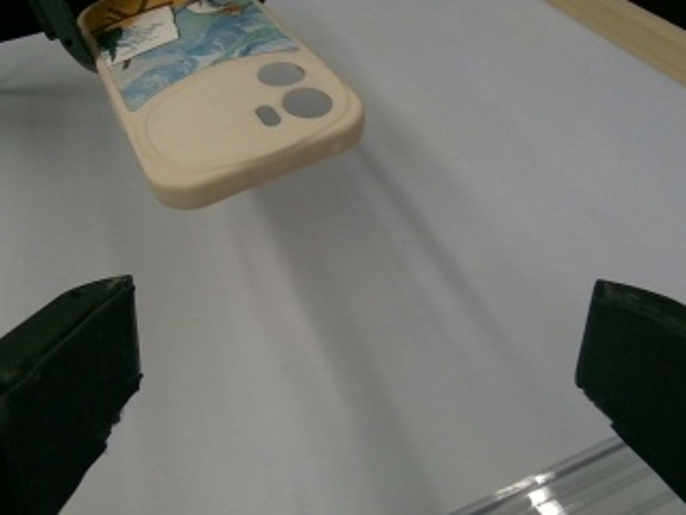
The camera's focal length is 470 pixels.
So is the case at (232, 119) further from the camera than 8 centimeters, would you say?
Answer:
yes
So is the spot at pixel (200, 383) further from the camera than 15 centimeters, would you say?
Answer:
yes
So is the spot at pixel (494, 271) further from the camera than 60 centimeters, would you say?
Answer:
no
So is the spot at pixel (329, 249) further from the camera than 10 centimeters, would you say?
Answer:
yes
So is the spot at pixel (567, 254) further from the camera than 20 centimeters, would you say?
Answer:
yes
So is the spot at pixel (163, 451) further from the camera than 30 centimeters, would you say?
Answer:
no
